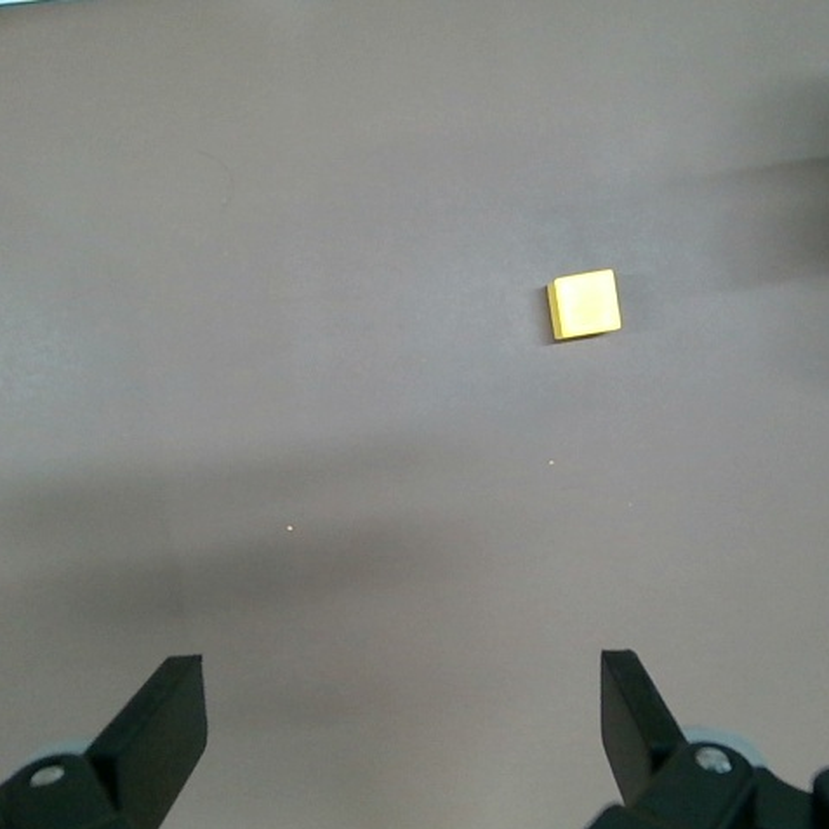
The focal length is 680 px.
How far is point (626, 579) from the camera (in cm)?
61.6
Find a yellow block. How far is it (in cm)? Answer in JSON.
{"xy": [584, 299], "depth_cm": 55.1}
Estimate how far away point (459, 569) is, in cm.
61.6
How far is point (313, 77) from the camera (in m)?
0.579
